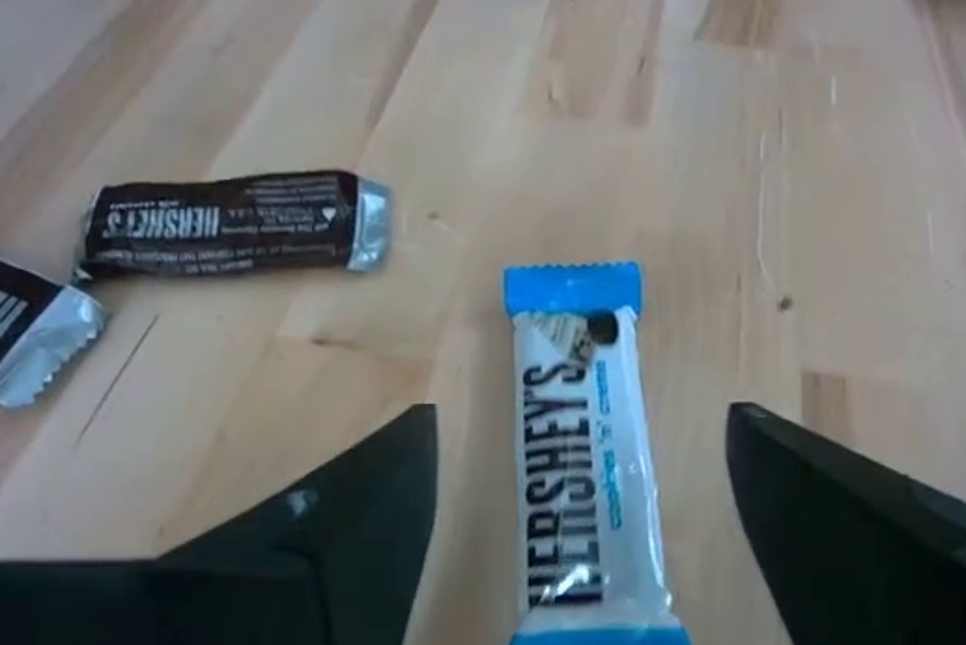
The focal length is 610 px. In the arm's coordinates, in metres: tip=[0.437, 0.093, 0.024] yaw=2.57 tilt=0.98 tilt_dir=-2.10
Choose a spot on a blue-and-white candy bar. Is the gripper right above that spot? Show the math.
Blue-and-white candy bar: pixel (587, 505)
Spot straight below the gripper: (599, 476)
Gap right in the picture: about -0.003 m
Gap up in the picture: about -0.007 m
Picture right, in the arm's axes = (cos(yaw), sin(yaw)) = (cos(2.57), sin(2.57)) = (-0.841, 0.541)
Picture up, in the arm's axes = (-sin(yaw), cos(yaw)) = (-0.541, -0.841)
Move = gap right * picture right + gap up * picture up = -0.003 * (-0.841, 0.541) + (-0.007) * (-0.541, -0.841) = (0.006, 0.004) m
New position = tip + move = (0.437, 0.093) + (0.006, 0.004) = (0.443, 0.097) m
Length of the move = sqrt(0.006^2 + 0.004^2) = 0.007 m
Lined up (within 0.02 m)? 0.007 < 0.02, so yes
